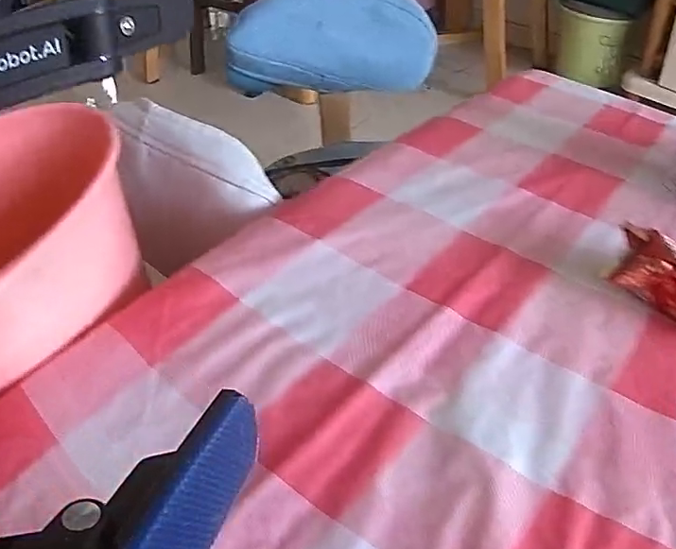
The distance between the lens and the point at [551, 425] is 212 millimeters.
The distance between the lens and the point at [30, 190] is 368 millimeters.
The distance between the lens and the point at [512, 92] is 447 millimeters.
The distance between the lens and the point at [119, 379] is 248 millimeters.
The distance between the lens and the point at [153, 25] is 154 millimeters.
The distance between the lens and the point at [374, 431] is 221 millimeters.
